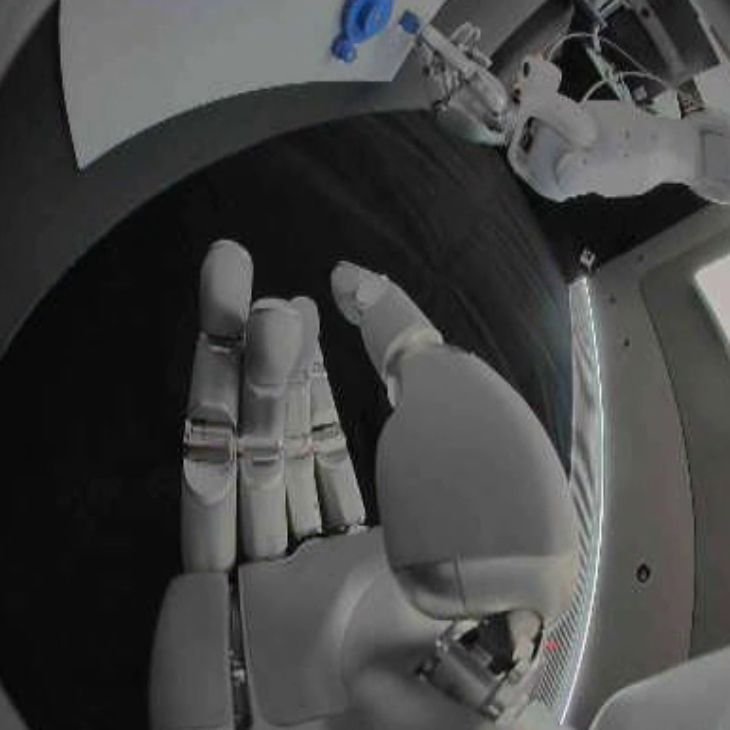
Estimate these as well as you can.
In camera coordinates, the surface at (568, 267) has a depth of 87 in.
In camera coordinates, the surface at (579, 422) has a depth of 59 in.
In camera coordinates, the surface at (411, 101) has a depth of 16 in.
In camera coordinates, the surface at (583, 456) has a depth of 54 in.
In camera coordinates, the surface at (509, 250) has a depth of 57 in.
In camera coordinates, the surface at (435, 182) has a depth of 44 in.
